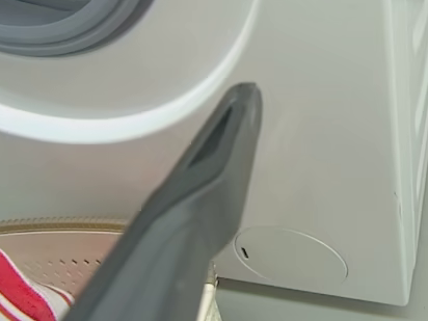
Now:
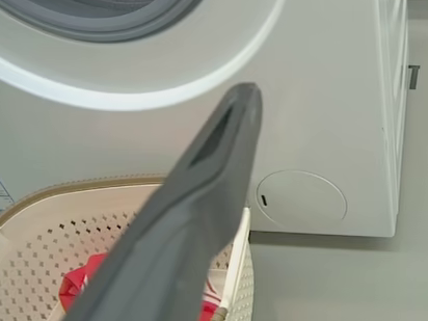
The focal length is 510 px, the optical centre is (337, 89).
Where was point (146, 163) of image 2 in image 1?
[107, 206]
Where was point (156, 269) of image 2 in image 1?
on the gripper
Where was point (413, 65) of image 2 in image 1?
out of view
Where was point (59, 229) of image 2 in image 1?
hidden
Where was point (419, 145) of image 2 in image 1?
out of view
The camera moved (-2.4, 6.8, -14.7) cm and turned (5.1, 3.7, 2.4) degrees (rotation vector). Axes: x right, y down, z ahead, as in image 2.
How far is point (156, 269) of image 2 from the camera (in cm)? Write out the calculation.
Same point in image 1: it moves with the camera, so can't triangulate
Depth by eye ≈ 6.8 cm
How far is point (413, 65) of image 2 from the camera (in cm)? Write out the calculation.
Same point in image 1: out of view, so can't triangulate
Depth by eye ≈ 101.1 cm
